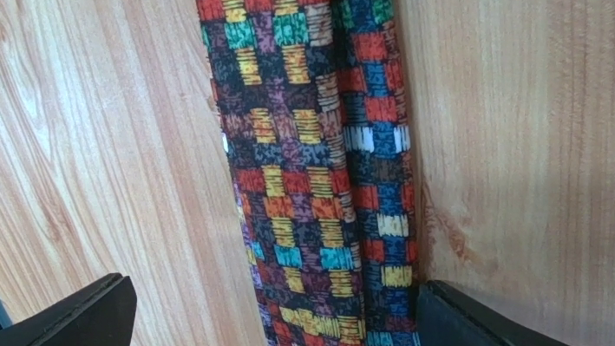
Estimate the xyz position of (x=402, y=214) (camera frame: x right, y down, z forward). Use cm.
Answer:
(2.3, 1.0, 13.8)

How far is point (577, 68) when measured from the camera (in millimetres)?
116

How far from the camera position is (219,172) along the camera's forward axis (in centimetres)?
16.3

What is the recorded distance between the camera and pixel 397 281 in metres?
0.14

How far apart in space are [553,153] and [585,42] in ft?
0.08

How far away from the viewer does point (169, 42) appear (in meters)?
0.15

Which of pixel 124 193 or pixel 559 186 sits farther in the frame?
pixel 124 193

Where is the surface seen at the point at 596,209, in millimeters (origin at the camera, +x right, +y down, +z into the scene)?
(63, 8, 125)

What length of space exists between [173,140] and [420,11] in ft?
0.26

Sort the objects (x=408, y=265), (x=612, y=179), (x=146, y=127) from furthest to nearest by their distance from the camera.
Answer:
1. (x=146, y=127)
2. (x=408, y=265)
3. (x=612, y=179)

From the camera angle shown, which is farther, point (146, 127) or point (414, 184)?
point (146, 127)

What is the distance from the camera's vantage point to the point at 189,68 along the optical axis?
152mm

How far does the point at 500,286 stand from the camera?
0.467ft

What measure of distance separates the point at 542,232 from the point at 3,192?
189 mm

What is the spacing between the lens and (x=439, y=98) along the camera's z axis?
129 millimetres

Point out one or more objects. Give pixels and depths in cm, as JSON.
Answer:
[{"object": "fabric", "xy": [316, 176], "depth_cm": 13.6}]

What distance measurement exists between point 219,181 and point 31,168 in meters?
0.08

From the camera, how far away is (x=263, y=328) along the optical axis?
18.4 centimetres
